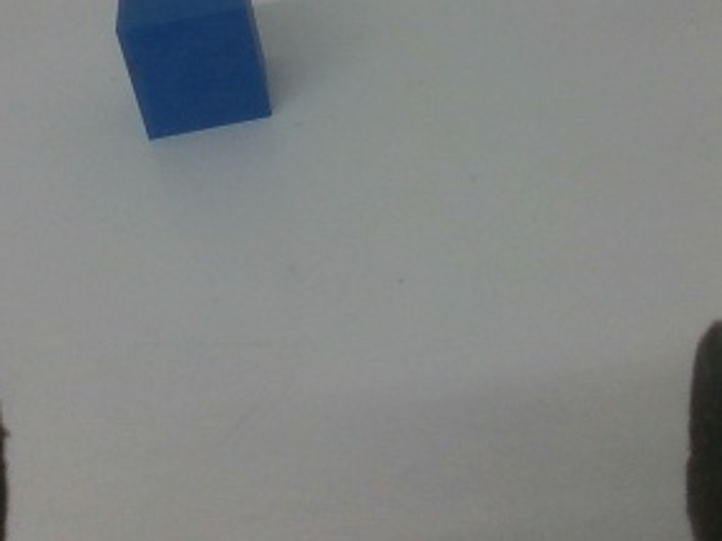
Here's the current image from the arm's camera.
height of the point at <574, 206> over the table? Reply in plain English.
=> The point at <574, 206> is 0.000 meters above the table.
